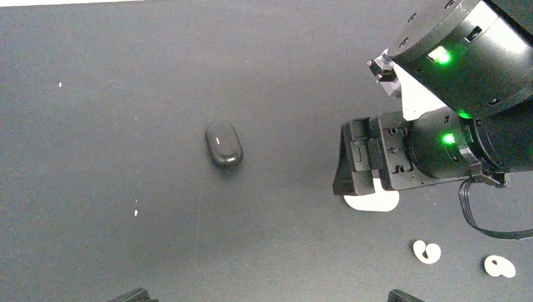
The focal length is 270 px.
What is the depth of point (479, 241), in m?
0.331
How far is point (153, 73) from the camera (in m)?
0.408
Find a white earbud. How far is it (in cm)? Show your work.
Pixel: (432, 250)
Opposite edges: (412, 249), (440, 256)
Span in the image = √((440 - 412)² + (256 - 249)²) = 29 px
Actual span ≈ 3.2 cm
Distance from the camera = focal length · actual span / span in the image = 270 · 3.2 / 29 = 29.8 cm
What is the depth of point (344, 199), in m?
0.339
